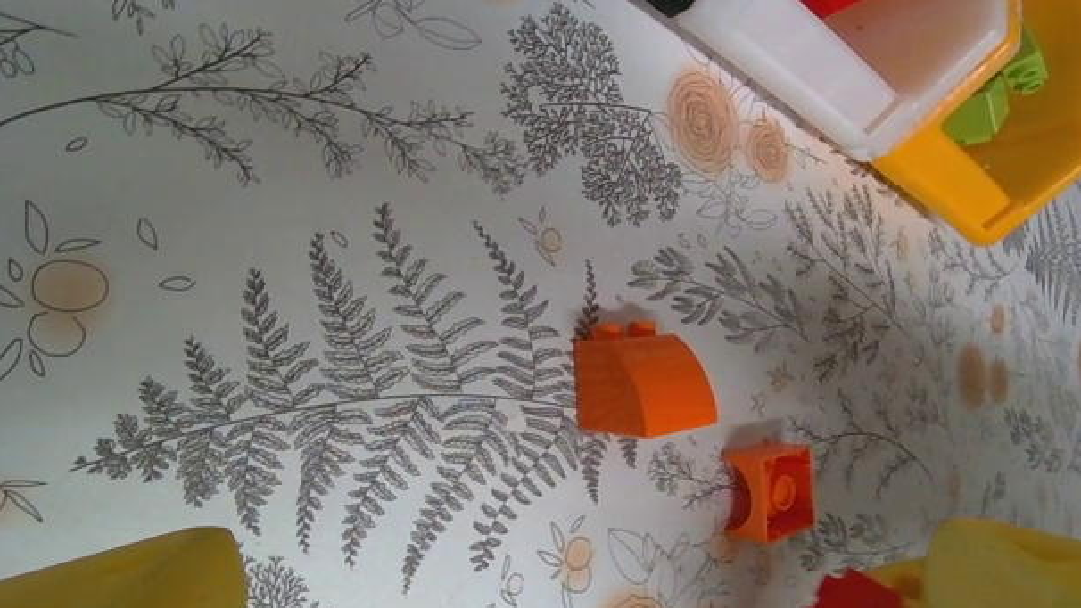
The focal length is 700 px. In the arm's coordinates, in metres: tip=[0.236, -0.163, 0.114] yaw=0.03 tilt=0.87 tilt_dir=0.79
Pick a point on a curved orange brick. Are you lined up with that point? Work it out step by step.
Curved orange brick: pixel (643, 386)
Spot straight below the gripper: (317, 475)
Gap right in the picture ≈ 0.085 m
Gap up in the picture ≈ 0.020 m
Picture right, in the arm's axes = (cos(yaw), sin(yaw)) = (cos(0.03), sin(0.03)) = (1.000, 0.030)
Picture up, in the arm's axes = (-sin(yaw), cos(yaw)) = (-0.030, 1.000)
Move = gap right · picture right + gap up · picture up = 0.085 · (1.000, 0.030) + 0.020 · (-0.030, 1.000) = (0.084, 0.023) m
New position = tip + move = (0.236, -0.163) + (0.084, 0.023) = (0.320, -0.140) m
Length of the move = √(0.084² + 0.023²) = 0.087 m
Lined up (within 0.02 m)? 0.087 ≥ 0.02, so no
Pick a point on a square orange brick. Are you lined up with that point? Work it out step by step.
Square orange brick: pixel (769, 491)
Spot straight below the gripper: (317, 475)
Gap right in the picture ≈ 0.162 m
Gap up in the picture ≈ -0.021 m
Picture right, in the arm's axes = (cos(yaw), sin(yaw)) = (cos(0.03), sin(0.03)) = (1.000, 0.030)
Picture up, in the arm's axes = (-sin(yaw), cos(yaw)) = (-0.030, 1.000)
Move = gap right · picture right + gap up · picture up = 0.162 · (1.000, 0.030) + (-0.021) · (-0.030, 1.000) = (0.163, -0.016) m
New position = tip + move = (0.236, -0.163) + (0.163, -0.016) = (0.399, -0.179) m
Length of the move = √(0.163² + (-0.016)²) = 0.164 m
Lined up (within 0.02 m)? 0.164 ≥ 0.02, so no
